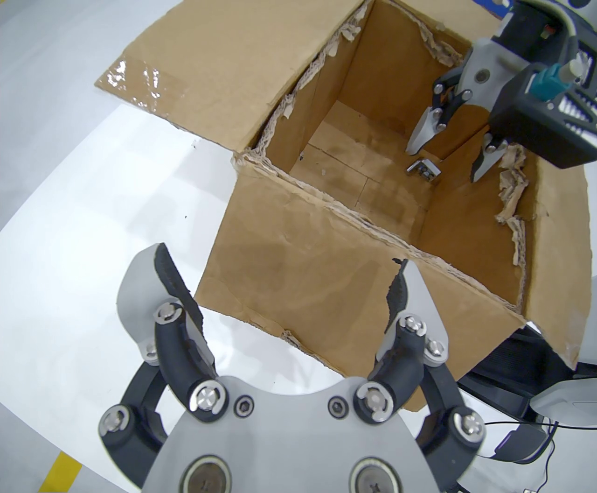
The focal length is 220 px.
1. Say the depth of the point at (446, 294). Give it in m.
The depth of the point at (446, 294) is 0.149m.
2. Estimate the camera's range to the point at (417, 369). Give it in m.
The point at (417, 369) appears at a camera distance of 0.069m.
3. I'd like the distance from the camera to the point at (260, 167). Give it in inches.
Relative to the camera, the point at (260, 167) sits at a depth of 5.6in.
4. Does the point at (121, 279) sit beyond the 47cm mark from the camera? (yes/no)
no
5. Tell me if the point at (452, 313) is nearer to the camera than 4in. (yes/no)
no
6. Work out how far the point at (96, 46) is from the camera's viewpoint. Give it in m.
The depth of the point at (96, 46) is 0.369m.
